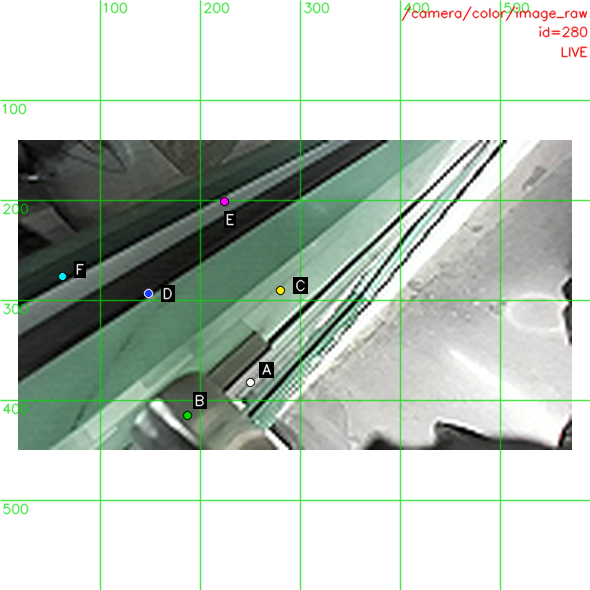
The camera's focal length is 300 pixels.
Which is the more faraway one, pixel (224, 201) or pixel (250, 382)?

pixel (250, 382)

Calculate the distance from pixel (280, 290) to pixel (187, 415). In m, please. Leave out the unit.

0.084

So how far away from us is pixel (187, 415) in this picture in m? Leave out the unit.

0.124

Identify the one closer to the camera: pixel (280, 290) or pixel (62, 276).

pixel (62, 276)

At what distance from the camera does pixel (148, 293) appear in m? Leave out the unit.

0.123

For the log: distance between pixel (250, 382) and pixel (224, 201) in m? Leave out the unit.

0.139

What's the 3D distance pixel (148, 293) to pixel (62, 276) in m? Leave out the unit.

0.031

